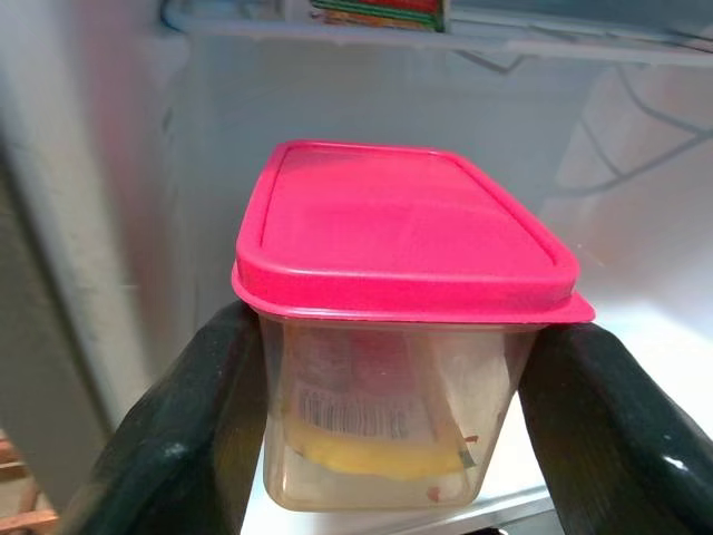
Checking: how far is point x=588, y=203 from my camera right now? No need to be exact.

40 centimeters

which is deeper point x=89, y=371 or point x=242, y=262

point x=89, y=371

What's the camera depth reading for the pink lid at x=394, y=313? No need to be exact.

8 centimeters

